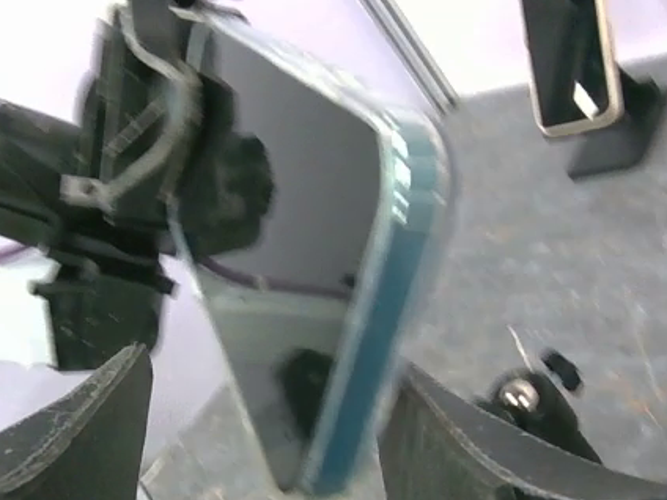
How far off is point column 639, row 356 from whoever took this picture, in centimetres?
44.4 cm
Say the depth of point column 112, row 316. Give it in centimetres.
33.4 cm
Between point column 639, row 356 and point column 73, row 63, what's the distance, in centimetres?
65.4 cm
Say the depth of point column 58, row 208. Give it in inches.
12.1 in
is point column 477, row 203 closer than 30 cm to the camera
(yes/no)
No
